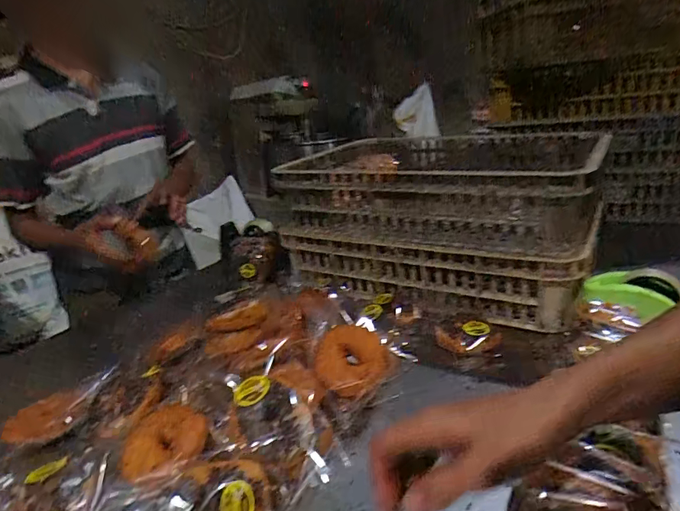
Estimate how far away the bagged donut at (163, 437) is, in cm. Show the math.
Endpoints: (119, 461), (207, 426)
Real size: about 10.9 cm
Size in pixels = sqrt((207 - 119)^2 + (461 - 426)^2) = 95 px
Focal length: about 440 px
Distance from the camera = focal length * real size / size in pixels = 440 * 10.9 / 95 = 50.5 cm
